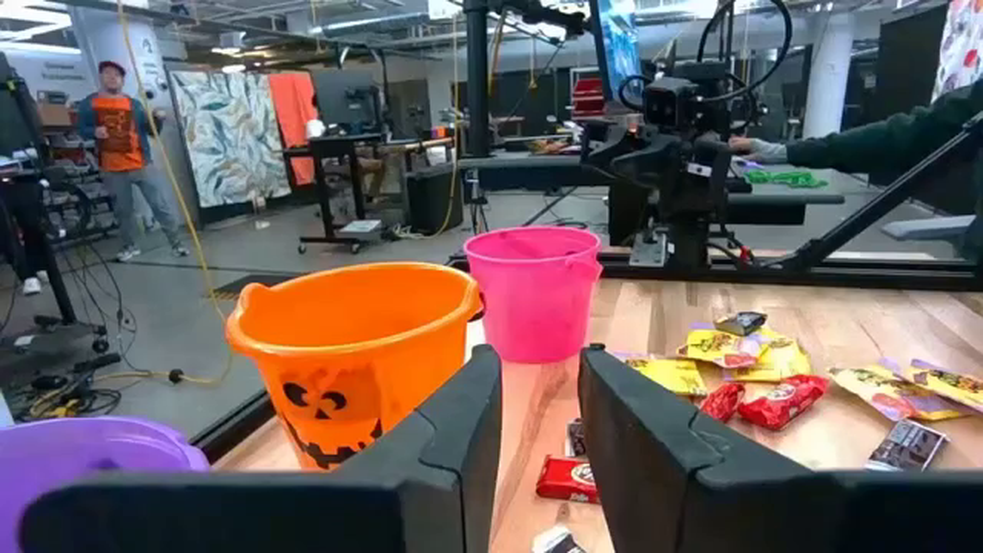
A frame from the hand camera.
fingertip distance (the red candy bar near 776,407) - 36 centimetres
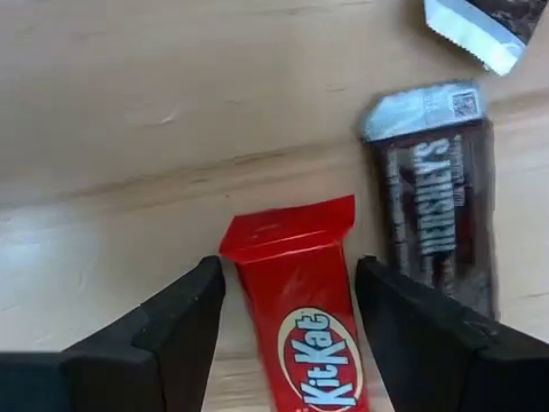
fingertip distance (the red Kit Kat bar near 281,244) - 2 centimetres
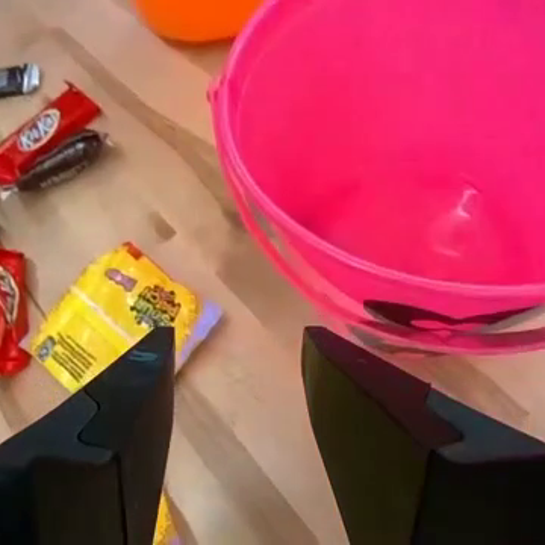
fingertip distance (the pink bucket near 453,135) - 19 centimetres
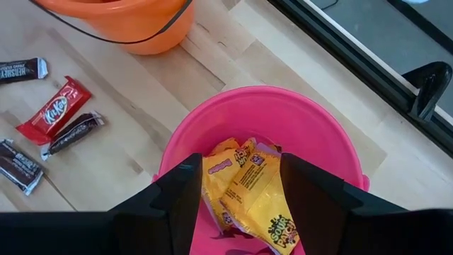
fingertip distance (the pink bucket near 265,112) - 10 centimetres
